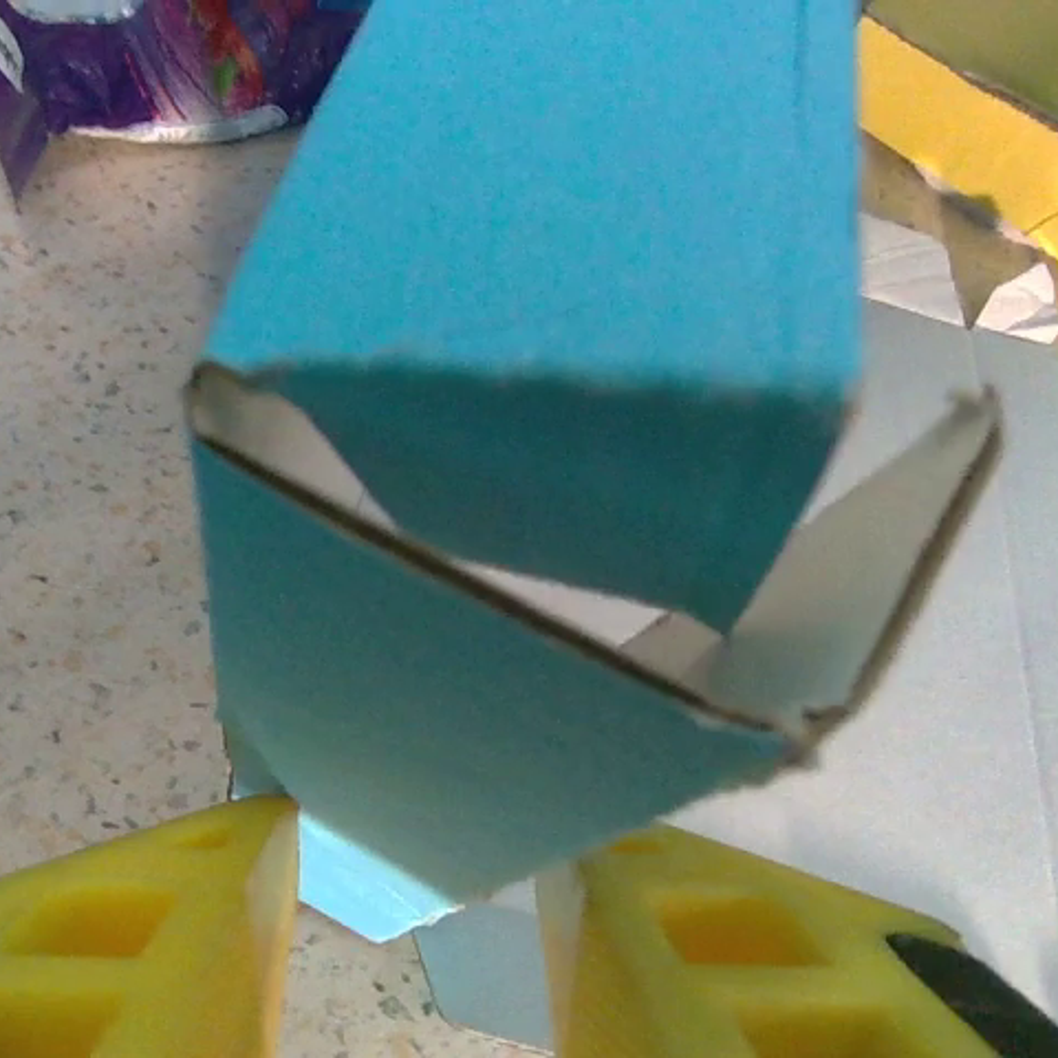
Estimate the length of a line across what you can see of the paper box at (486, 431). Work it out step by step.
Physical span ≈ 4.2 cm
Edges: (206, 534), (856, 296)
Span in the image = √((856 - 206)² + (534 - 296)²) = 692 px
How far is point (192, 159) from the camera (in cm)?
23.2
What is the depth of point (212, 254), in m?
0.216
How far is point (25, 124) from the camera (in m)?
0.196
